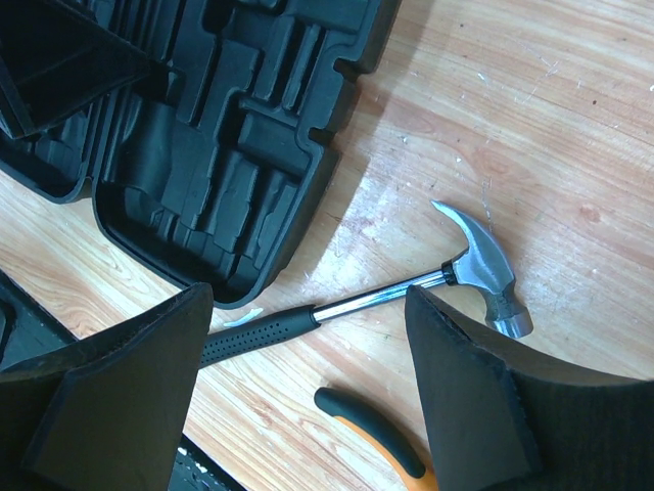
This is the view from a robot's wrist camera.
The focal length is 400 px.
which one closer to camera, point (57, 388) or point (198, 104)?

Point (57, 388)

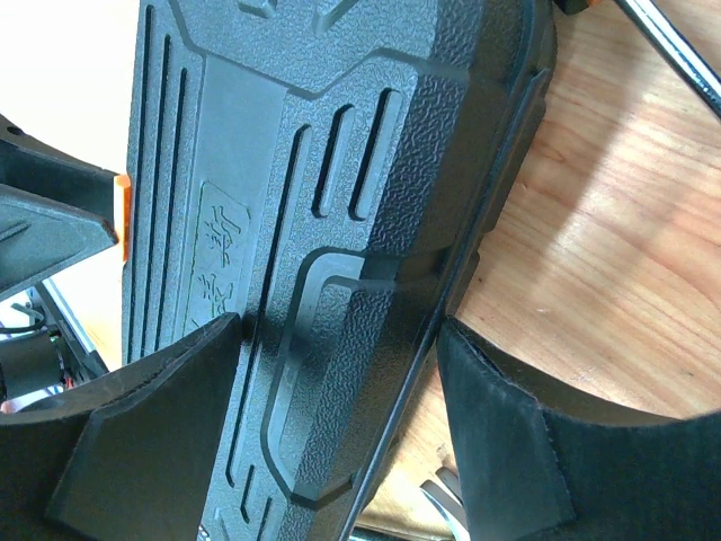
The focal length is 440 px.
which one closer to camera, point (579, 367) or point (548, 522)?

Point (548, 522)

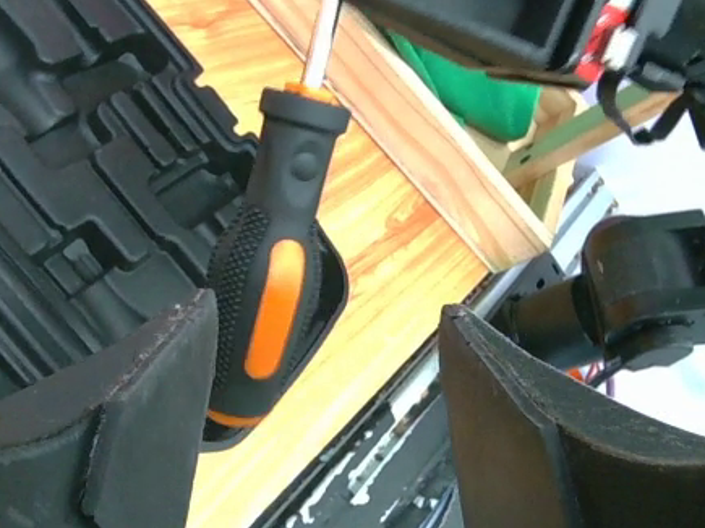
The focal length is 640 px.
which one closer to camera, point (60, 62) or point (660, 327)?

Point (60, 62)

